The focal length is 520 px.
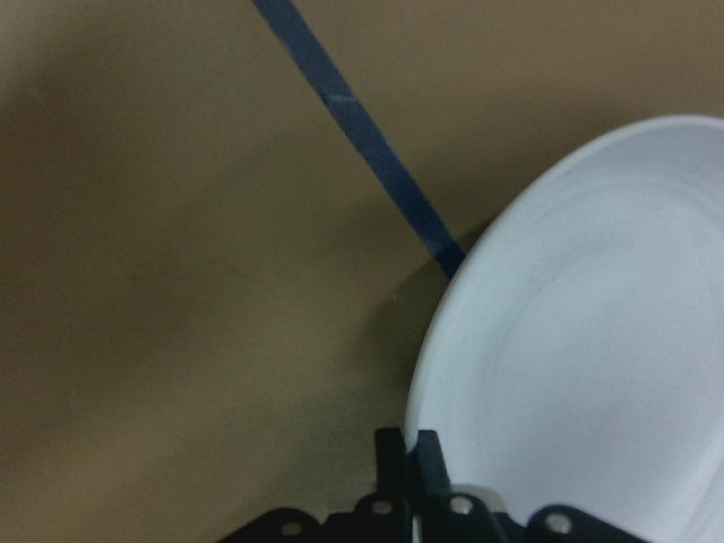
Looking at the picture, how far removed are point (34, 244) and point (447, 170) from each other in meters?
0.14

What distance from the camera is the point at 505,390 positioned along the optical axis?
0.21m

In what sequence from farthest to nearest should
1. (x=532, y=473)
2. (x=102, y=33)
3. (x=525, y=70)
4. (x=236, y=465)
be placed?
(x=532, y=473) > (x=236, y=465) > (x=525, y=70) > (x=102, y=33)

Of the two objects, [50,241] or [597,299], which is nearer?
[50,241]

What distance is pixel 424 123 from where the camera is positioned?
17.8 cm

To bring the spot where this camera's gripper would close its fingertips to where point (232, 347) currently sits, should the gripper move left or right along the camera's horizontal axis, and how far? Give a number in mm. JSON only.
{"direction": "left", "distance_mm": 60}

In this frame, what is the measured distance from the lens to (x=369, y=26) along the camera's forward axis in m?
0.17

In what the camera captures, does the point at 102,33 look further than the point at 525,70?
No

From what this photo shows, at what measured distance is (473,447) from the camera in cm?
21.0

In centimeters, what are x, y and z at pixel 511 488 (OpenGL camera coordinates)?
(6.1, -9.0, -21.9)

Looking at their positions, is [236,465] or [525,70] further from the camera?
[236,465]

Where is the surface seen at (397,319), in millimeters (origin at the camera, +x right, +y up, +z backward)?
(12, -17, -194)

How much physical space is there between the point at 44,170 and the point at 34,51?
3.4 centimetres

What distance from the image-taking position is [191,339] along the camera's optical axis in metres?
0.18

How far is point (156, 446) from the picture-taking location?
0.629ft

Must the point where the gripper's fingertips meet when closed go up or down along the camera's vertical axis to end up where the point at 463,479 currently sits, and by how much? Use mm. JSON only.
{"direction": "down", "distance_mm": 25}

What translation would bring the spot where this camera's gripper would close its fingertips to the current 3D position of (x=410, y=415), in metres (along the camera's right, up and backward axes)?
(0.004, 0.007, -0.027)

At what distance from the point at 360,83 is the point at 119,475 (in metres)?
0.16

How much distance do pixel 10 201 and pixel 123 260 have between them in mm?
37

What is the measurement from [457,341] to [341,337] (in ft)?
0.14

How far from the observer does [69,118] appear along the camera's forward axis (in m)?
0.16

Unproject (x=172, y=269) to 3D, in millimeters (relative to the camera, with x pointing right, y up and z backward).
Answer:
(-65, 1, -176)

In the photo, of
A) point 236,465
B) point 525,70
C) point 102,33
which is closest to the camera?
point 102,33

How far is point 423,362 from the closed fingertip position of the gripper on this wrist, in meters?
0.04

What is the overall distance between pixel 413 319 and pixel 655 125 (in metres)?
0.10

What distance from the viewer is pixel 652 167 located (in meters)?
0.18

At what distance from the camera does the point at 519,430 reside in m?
0.22
